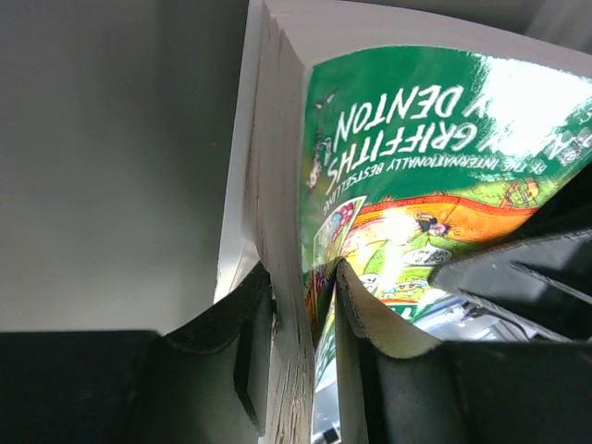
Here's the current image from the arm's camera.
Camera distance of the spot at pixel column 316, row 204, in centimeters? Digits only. 10.7
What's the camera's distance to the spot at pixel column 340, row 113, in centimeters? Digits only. 9.0
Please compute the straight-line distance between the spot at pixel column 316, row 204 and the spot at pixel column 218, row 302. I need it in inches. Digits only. 1.5
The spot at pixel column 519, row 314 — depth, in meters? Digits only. 0.170
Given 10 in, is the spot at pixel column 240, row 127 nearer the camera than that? Yes
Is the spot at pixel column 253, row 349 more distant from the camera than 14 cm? No
